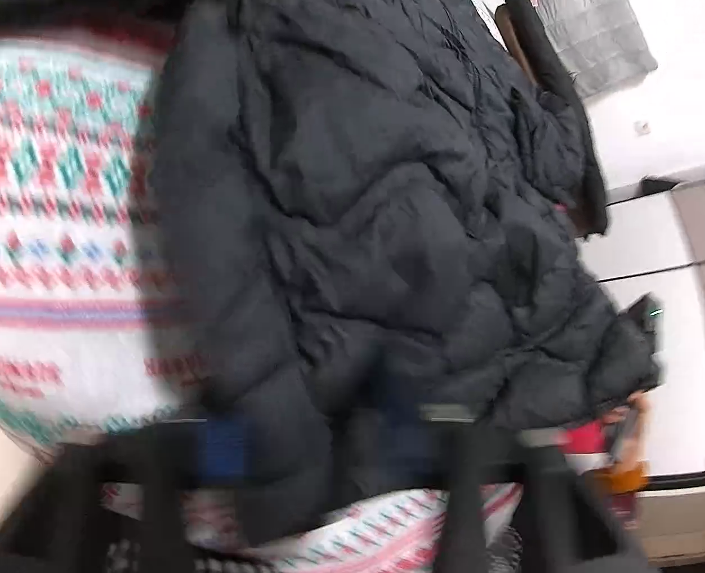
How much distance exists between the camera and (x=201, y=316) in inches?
3.55

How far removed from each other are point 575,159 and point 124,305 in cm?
64.0

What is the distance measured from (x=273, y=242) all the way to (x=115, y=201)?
0.195 feet

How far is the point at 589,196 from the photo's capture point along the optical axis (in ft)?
1.915

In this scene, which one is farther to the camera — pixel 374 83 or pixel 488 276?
pixel 488 276

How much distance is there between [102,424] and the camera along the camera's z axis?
88mm

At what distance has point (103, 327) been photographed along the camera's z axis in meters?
0.093

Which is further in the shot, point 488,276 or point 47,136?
point 488,276

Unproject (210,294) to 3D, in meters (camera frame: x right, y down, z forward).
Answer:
(-0.040, 0.002, 0.092)

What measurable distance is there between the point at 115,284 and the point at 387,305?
0.097 metres

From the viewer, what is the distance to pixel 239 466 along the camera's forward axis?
0.071m

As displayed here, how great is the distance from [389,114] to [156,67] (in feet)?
0.331

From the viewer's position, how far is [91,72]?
0.274ft

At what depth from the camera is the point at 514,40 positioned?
58.6cm

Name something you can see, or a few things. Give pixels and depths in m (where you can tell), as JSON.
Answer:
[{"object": "grey padded headboard", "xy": [593, 21]}, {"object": "large black puffer jacket", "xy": [380, 178], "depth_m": 0.131}]

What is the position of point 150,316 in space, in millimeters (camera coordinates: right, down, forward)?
(-70, 11, 106)

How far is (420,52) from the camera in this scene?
0.646 ft

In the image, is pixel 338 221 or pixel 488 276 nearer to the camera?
pixel 338 221
